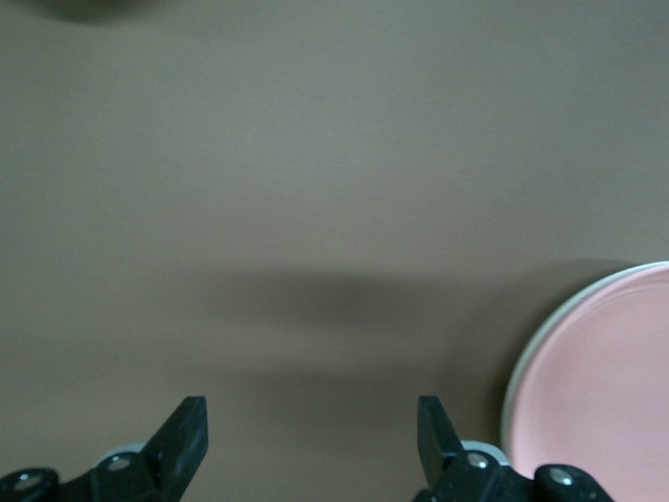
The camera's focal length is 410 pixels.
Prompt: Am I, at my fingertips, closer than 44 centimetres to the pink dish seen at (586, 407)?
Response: yes

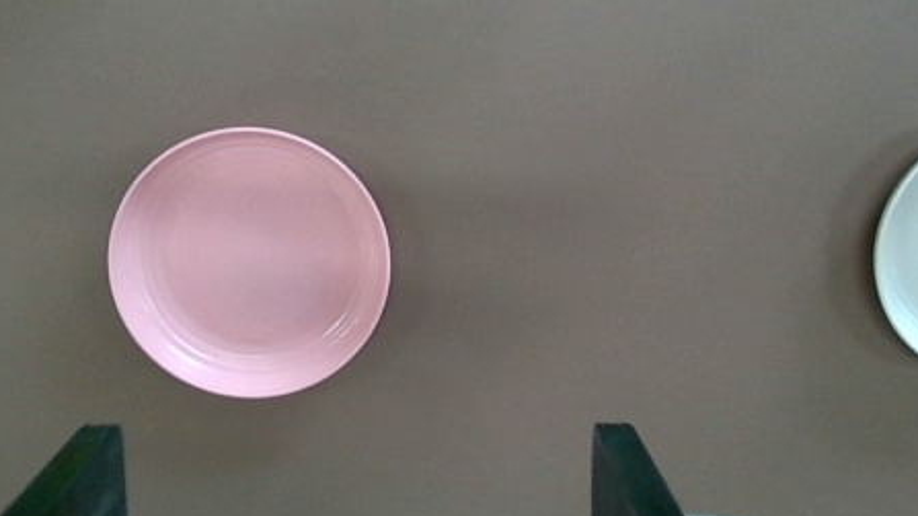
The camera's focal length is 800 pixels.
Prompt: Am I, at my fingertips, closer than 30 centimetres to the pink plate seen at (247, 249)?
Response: no

